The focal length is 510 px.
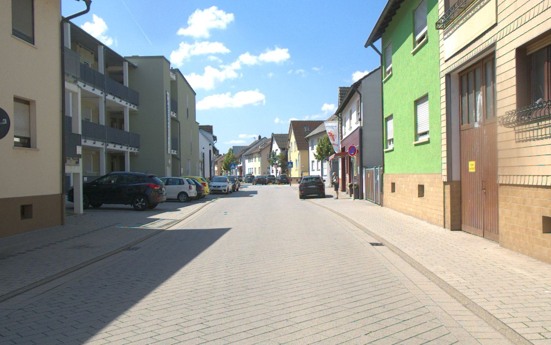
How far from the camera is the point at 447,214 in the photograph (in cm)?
1365

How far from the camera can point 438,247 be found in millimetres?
10504

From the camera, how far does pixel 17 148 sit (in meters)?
13.8

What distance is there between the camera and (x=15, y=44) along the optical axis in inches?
541

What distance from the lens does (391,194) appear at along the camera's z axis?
823 inches

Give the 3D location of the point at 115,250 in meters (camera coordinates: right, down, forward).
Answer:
(-3.60, 1.68, 11.47)

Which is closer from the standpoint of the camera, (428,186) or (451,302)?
(451,302)

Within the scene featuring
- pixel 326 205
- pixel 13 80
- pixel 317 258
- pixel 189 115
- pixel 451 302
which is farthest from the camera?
pixel 189 115

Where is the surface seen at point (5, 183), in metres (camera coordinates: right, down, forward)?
(-6.99, 0.28, 13.28)

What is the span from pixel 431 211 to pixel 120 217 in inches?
463

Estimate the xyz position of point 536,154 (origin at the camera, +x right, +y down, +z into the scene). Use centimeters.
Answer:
(439, -29, 845)

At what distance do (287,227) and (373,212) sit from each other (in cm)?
564

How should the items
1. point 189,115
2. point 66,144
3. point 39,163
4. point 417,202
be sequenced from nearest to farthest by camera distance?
point 39,163, point 417,202, point 66,144, point 189,115

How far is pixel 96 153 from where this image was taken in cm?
3687

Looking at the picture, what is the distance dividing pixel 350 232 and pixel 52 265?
305 inches

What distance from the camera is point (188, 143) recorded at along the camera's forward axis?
48.1 meters

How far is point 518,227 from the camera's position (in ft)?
30.4

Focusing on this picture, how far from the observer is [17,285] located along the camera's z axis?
783cm

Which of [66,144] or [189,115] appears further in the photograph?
[189,115]

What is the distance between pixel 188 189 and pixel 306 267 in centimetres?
2278

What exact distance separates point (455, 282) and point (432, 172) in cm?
815

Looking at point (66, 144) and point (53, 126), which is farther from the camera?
point (66, 144)

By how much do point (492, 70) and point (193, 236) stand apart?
27.7ft
